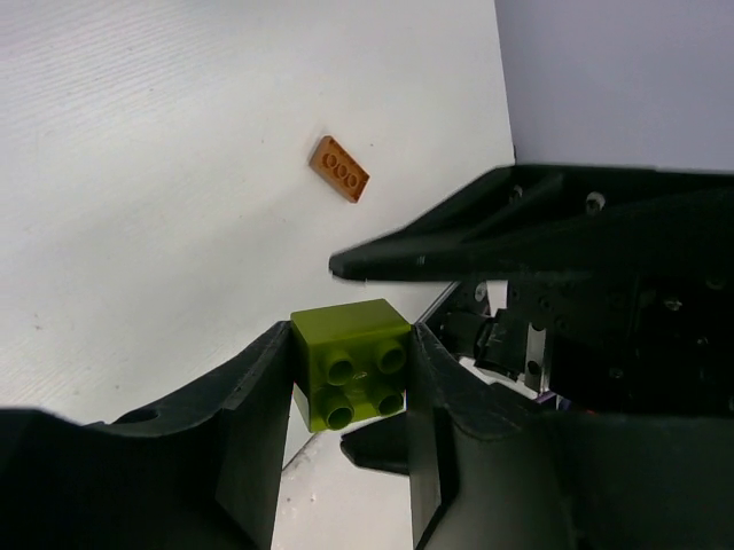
farther from camera: point (376, 523) than point (197, 329)? Reply YES or NO. -> YES
In terms of distance from the camera, does point (529, 147) exceed point (303, 128)? Reply YES or NO. -> YES
what is distance of point (161, 407) to the camera
Reply in plain English. -> The depth is 80 millimeters.
How far away does point (635, 125) sit from the point where this was shot? Reply in plain English. -> Approximately 582 millimeters.
